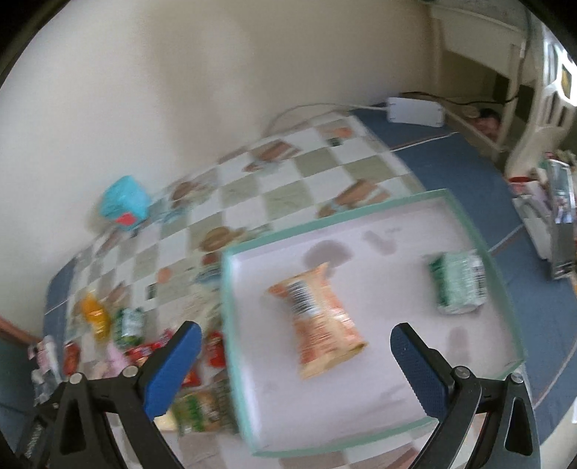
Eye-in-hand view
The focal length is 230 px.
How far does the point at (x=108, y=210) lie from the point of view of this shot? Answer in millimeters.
Depth: 341 millimeters.

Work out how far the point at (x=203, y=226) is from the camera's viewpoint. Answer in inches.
It's roughly 13.5 inches from the lens.

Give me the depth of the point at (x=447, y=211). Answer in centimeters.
Approximately 24.1 centimeters.

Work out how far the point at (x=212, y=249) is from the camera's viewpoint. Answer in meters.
It's 0.311 meters away.

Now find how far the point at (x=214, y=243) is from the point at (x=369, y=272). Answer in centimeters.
That's roughly 21.2 centimeters.

